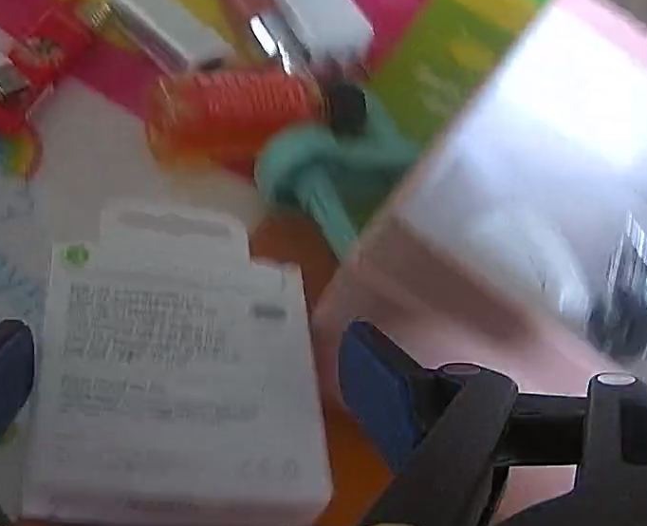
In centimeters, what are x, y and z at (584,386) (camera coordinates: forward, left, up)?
(16.0, -6.3, -3.0)

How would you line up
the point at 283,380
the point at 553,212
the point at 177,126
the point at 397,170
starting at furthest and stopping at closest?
the point at 553,212, the point at 397,170, the point at 177,126, the point at 283,380

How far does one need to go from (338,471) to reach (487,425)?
110 millimetres

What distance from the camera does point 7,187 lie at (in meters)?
0.206

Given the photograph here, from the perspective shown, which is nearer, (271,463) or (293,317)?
(271,463)

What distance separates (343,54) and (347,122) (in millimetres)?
53

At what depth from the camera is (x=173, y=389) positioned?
16.0 centimetres

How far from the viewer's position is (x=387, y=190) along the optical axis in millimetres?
245

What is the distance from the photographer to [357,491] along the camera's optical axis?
188 mm

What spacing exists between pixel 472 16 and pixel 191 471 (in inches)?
11.98

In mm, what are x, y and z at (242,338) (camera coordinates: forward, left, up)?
(175, 20, -19)

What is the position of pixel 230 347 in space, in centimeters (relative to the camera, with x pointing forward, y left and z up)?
(17.2, 2.2, -2.1)

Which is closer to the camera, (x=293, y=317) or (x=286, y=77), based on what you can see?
(x=293, y=317)

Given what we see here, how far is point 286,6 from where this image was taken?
0.945 ft

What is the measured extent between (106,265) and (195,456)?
2.15 inches

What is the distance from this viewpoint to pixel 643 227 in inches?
12.00

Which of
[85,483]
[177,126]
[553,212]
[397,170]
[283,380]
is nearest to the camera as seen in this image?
[85,483]

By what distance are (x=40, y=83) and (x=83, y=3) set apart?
0.055 metres

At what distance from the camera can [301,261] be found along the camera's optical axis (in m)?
0.230

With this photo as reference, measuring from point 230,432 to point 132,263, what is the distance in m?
0.051

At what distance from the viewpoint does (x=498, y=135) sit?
302 millimetres

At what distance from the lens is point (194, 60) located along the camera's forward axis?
24.6cm

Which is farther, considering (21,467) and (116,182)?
(116,182)
